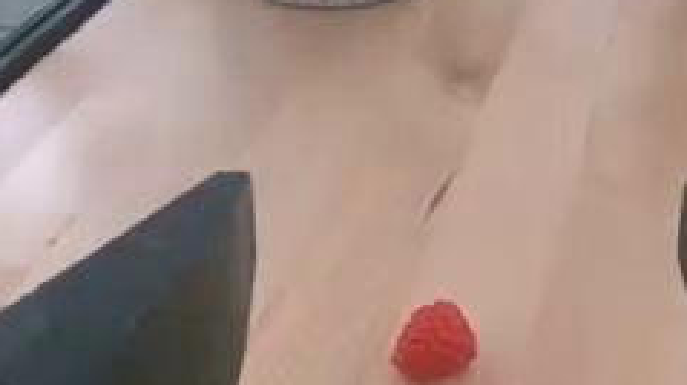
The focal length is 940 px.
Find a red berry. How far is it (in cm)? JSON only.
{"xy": [435, 346], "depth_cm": 29.4}
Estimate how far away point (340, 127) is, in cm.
42.3
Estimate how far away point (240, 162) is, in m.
0.404
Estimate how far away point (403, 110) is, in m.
0.431
